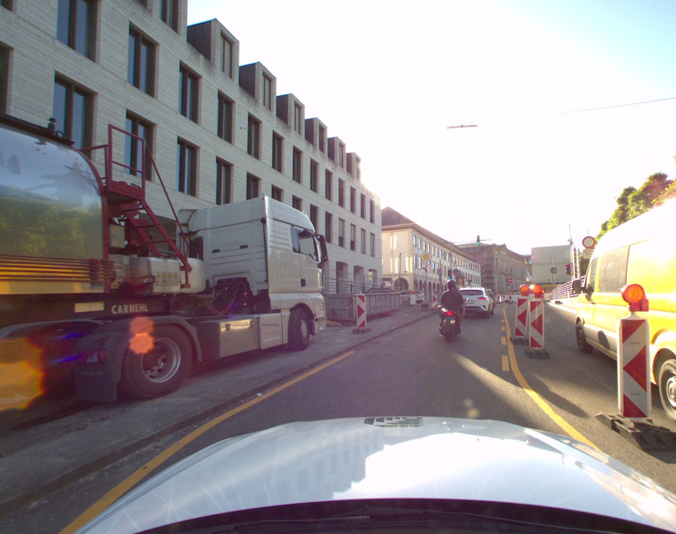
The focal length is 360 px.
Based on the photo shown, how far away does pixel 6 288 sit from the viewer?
4.03 m

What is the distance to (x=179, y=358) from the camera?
5595 mm

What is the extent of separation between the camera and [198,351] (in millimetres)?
5930

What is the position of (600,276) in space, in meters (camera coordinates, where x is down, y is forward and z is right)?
(0.17, 5.97, 4.85)

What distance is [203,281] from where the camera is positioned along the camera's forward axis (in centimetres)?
704

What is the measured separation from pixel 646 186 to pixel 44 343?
1397 inches

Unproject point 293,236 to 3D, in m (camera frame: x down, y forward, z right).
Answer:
(-0.70, 8.81, -0.98)

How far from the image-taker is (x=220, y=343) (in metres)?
6.36

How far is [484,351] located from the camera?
780cm

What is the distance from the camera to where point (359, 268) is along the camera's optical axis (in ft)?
131

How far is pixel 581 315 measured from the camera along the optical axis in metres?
7.28

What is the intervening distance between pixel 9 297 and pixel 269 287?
3.83 metres

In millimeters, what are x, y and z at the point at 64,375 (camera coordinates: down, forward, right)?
(1460, 5380, -3606)

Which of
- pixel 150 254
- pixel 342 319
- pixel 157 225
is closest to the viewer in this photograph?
pixel 157 225

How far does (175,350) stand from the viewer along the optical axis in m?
5.56

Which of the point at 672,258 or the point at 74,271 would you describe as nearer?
the point at 672,258

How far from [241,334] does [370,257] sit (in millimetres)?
32846

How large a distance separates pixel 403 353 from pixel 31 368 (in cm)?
613

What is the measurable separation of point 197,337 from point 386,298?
13.4m

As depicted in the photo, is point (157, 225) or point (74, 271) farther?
point (157, 225)

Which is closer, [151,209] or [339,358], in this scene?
[151,209]

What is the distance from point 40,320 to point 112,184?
70.5 inches

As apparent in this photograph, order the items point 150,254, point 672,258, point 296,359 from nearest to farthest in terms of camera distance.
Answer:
point 672,258
point 150,254
point 296,359
